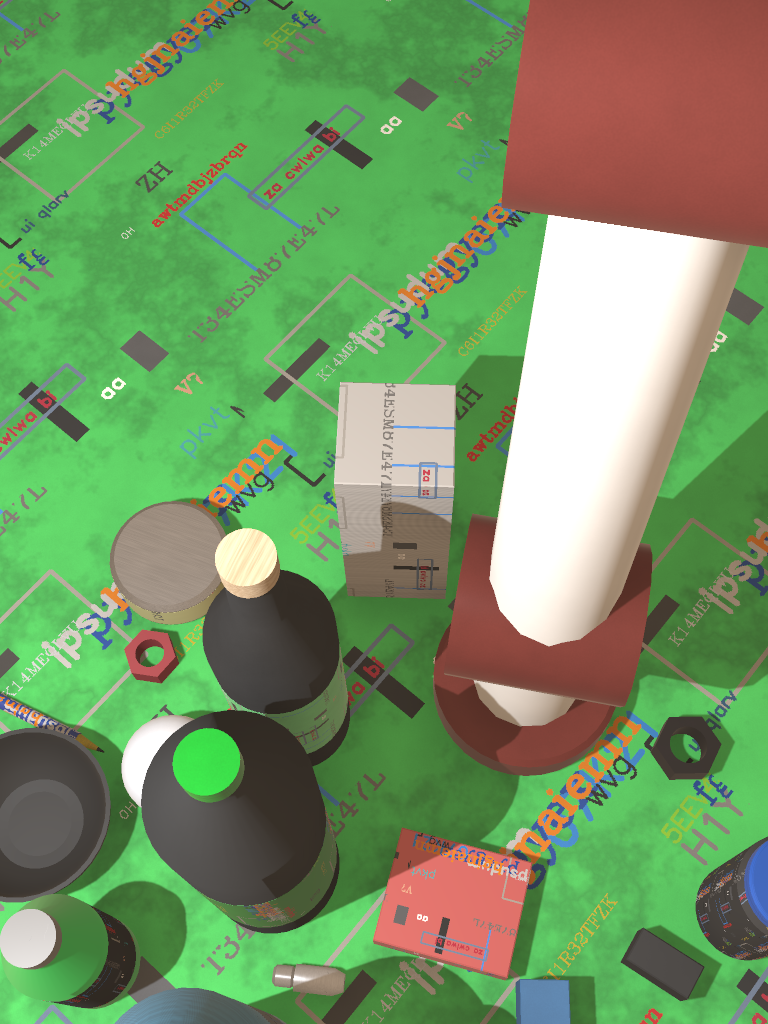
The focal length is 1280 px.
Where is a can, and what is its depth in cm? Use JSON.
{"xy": [168, 562], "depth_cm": 90.1}
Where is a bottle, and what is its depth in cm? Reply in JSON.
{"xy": [243, 819], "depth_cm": 59.3}
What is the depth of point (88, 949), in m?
0.713
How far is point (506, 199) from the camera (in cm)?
41.5
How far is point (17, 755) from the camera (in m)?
0.861
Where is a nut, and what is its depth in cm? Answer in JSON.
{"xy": [696, 732], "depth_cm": 86.7}
